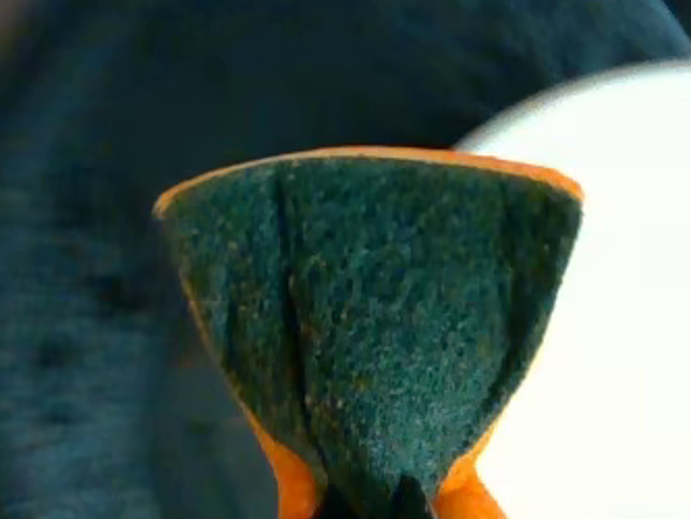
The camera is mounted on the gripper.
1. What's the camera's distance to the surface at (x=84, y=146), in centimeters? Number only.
21.2
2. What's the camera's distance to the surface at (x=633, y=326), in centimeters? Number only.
22.7
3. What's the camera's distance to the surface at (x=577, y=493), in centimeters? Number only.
23.9
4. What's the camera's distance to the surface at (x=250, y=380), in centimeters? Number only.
9.3
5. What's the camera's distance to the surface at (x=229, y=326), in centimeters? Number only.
9.4
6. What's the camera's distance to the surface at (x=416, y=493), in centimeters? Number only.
8.6
